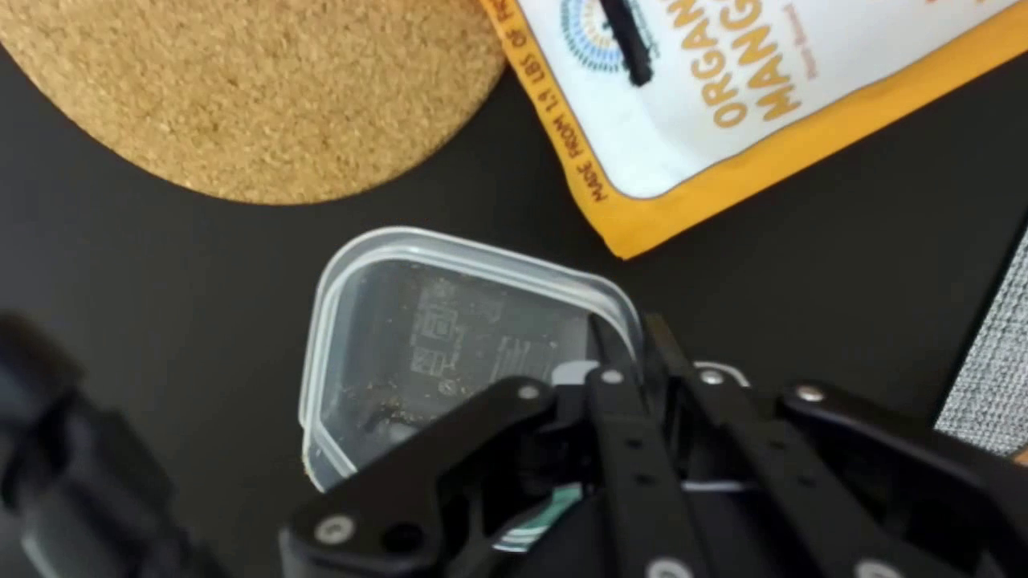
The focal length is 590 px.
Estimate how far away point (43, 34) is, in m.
0.20
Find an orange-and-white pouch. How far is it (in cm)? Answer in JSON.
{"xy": [722, 103], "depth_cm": 18.4}
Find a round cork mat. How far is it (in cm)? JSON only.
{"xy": [266, 97], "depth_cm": 19.6}
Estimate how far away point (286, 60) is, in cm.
19.1
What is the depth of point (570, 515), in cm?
9.1
